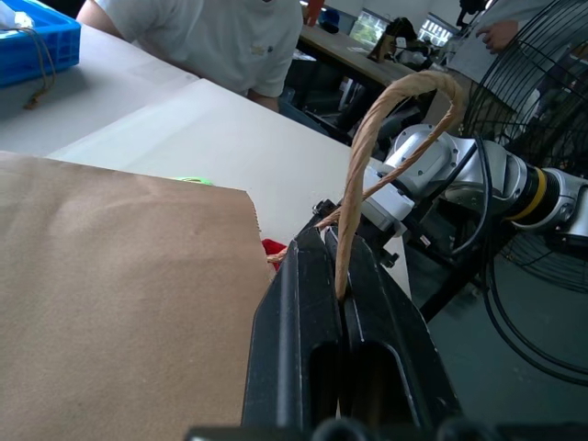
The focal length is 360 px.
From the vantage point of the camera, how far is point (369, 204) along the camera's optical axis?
0.967ft

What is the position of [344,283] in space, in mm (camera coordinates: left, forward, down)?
(-10, 68, 11)

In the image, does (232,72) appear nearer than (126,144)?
No

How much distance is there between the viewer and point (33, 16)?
44.9 centimetres

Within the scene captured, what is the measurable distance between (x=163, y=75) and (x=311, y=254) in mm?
615

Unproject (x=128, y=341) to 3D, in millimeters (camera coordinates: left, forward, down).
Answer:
(61, 133, 44)

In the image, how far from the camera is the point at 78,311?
134mm

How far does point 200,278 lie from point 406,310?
0.377 ft

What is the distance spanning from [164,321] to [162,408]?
3.2 cm

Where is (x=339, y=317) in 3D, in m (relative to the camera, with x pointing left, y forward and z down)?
(-0.008, 0.063, 0.016)

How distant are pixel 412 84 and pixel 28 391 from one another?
143 millimetres

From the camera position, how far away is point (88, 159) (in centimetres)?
35.5

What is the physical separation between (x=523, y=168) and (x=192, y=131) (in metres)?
0.386

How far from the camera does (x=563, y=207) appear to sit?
13.00 inches

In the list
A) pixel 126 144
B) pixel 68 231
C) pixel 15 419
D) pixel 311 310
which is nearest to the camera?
pixel 311 310

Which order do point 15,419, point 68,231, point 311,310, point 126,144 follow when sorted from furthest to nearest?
point 126,144
point 68,231
point 15,419
point 311,310

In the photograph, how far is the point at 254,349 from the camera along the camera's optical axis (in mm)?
60

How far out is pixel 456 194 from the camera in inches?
12.76

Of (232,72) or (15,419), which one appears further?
(232,72)

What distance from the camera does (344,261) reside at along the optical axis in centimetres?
6.9

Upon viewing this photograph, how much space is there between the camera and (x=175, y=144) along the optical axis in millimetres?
442

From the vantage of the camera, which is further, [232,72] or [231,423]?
[232,72]

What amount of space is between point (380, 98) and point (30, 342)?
140 mm
